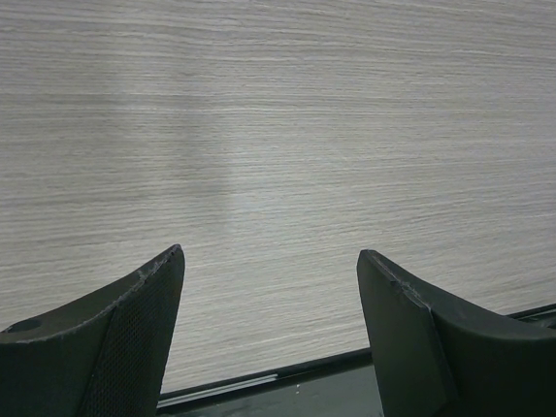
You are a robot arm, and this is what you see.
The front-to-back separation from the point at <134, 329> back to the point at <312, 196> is 9 inches.
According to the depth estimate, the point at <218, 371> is 13 inches from the camera.
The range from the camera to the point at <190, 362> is 12 inches.
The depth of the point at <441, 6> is 13 inches.
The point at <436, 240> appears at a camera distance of 15 inches.
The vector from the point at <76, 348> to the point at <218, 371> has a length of 11 inches.
